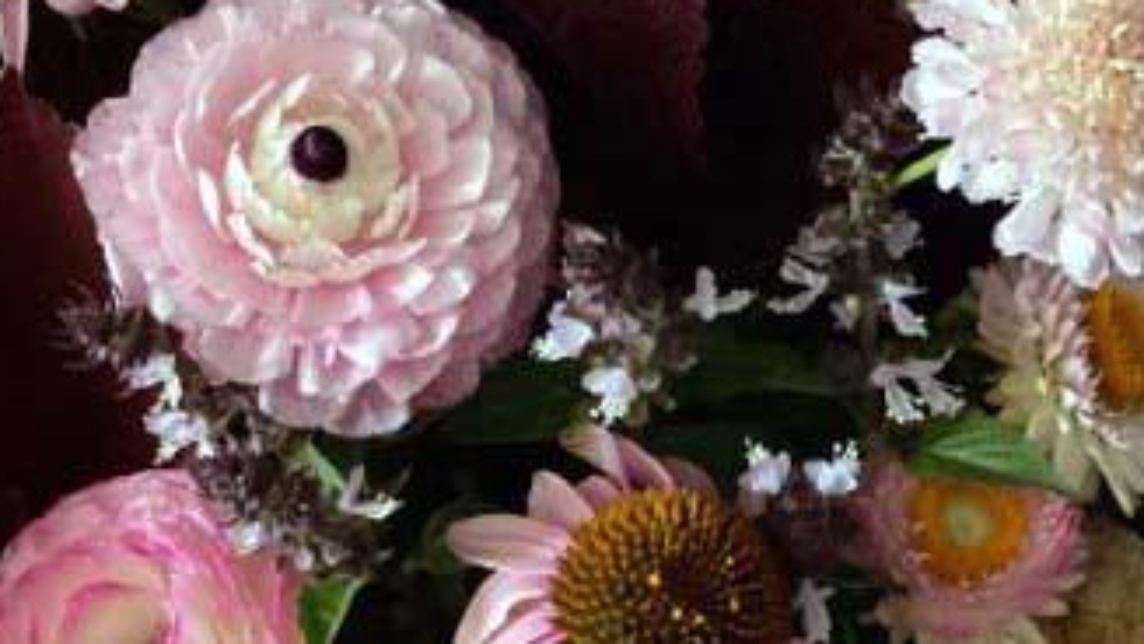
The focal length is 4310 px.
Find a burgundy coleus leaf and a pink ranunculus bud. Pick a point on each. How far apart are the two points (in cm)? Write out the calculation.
Burgundy coleus leaf: pixel (8, 337), depth ≈ 70.5 cm
Pink ranunculus bud: pixel (330, 197), depth ≈ 65.3 cm
Difference in the image plane ≈ 5.8 cm
Depth difference = 70.5 - 65.3 = 5.2 cm
Total distance = sqrt(difference in the image plane^2 + depth difference^2) = sqrt(5.8^2 + 5.2^2) = 7.8 cm
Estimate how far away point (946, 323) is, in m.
0.723
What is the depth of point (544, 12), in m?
0.725
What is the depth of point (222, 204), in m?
0.655
